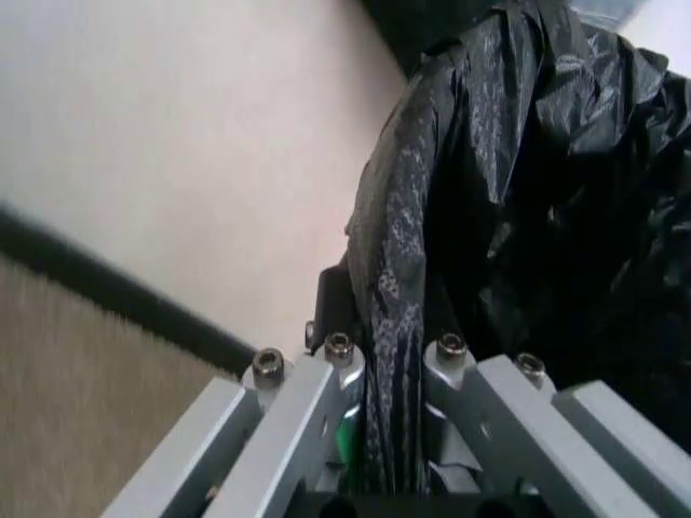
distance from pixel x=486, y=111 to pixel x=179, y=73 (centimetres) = 28.7
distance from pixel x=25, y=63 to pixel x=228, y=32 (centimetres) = 16.7
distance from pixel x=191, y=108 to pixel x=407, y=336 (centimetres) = 31.5
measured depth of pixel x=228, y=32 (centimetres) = 30.0
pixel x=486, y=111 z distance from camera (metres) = 0.122
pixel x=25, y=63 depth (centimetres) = 28.6
